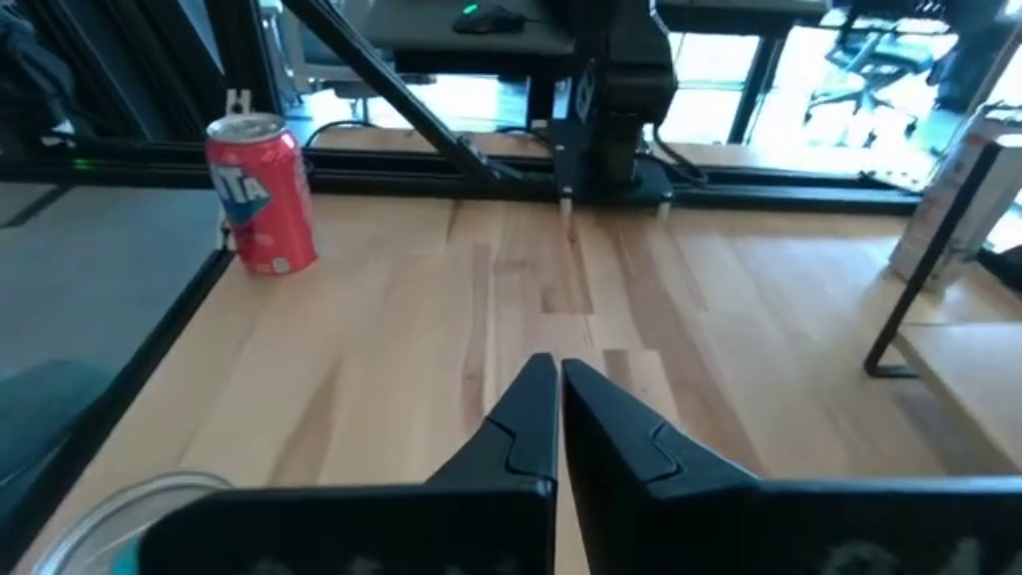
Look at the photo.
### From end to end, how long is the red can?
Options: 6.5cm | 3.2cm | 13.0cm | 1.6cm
13.0cm

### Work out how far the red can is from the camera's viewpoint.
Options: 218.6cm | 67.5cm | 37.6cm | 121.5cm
37.6cm

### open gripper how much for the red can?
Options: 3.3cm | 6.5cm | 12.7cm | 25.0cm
6.5cm

